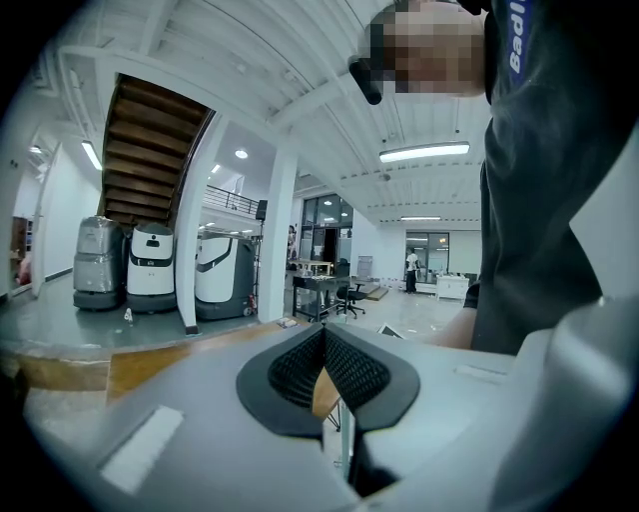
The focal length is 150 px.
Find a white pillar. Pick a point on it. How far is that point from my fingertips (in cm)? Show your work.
Where the fingertips would meet: pixel (331, 318), depth ~ 11.0 cm
White pillar: pixel (275, 241), depth ~ 164.5 cm
Ahead = object depth - fingertip depth = 164.5 - 11.0 = 153.5 cm
Right of the fingertips ~ -53.1 cm
Down from the fingertips ~ -14.6 cm
Total distance = sqrt(ahead**2 + right**2 + down**2) = sqrt(153.5**2 + (-53.1)**2 + (-14.6)**2) = 163.1 cm
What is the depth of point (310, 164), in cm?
219.9
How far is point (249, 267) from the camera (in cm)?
182.2
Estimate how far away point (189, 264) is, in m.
1.098
